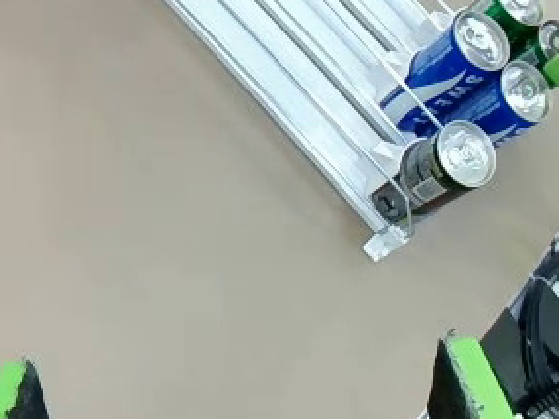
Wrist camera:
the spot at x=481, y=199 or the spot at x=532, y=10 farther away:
spot at x=481, y=199
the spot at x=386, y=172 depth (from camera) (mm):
609
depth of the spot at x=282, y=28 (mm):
640
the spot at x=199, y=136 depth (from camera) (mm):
588
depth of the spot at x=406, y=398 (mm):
591
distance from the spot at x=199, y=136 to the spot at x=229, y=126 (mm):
28
